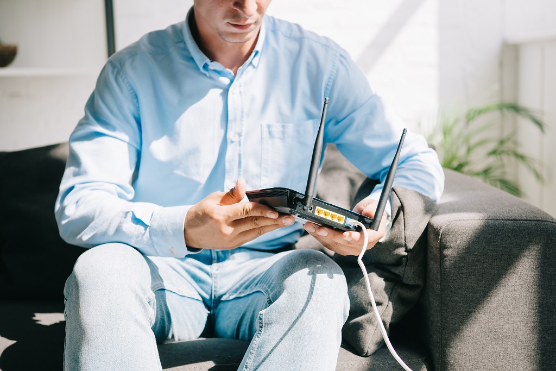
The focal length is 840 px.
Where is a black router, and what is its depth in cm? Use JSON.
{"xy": [318, 206], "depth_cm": 125.9}
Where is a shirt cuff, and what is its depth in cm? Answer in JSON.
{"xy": [169, 232], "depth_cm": 137.0}
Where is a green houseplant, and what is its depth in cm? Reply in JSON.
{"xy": [485, 144], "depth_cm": 253.1}
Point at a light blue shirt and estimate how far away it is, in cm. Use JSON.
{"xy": [219, 133], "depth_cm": 156.0}
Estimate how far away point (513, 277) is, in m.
1.387
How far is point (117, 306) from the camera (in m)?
1.268
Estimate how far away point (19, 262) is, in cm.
171.5
